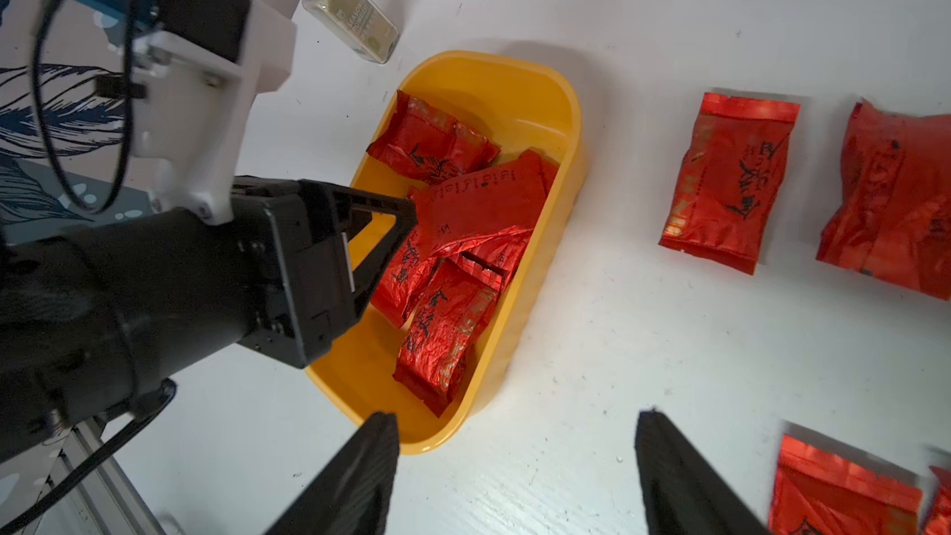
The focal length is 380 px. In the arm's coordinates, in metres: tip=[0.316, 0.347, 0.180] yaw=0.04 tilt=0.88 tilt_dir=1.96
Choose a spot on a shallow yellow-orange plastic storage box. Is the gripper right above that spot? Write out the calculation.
Shallow yellow-orange plastic storage box: pixel (506, 97)
Where the gripper would land: (616, 390)
Error right in the image ≈ -0.063 m
Error up in the image ≈ 0.199 m
Image right, in the arm's axes = (cos(yaw), sin(yaw)) = (cos(0.04), sin(0.04)) = (0.999, 0.040)
Image up, in the arm's axes = (-sin(yaw), cos(yaw)) = (-0.040, 0.999)
Move = error right × image right + error up × image up = -0.063 × (0.999, 0.040) + 0.199 × (-0.040, 0.999) = (-0.071, 0.196) m
New position = tip + move = (0.316, 0.347) + (-0.071, 0.196) = (0.245, 0.543) m
Distance to move = √((-0.071)² + 0.196²) = 0.208 m
Lined up (within 0.02 m)? 0.208 ≥ 0.02, so no
